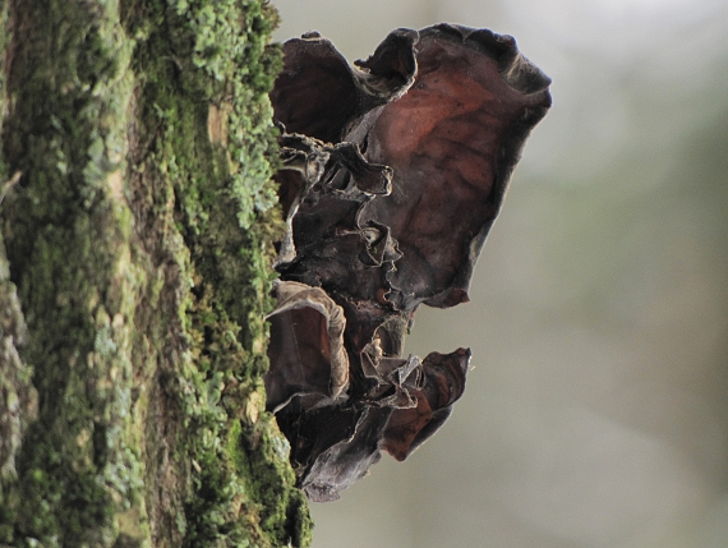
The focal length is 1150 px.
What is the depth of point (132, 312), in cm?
15.5
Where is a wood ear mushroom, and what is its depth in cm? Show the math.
Pixel: (385, 231)
Edges: (319, 500), (438, 24)
Apparent span = √((438 - 319)² + (500 - 24)²) = 491 px
Real span ≈ 8.5 cm
Distance = focal length · real span / apparent span = 1150 · 8.5 / 491 = 19.9 cm
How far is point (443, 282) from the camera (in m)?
0.219
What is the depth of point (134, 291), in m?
0.156
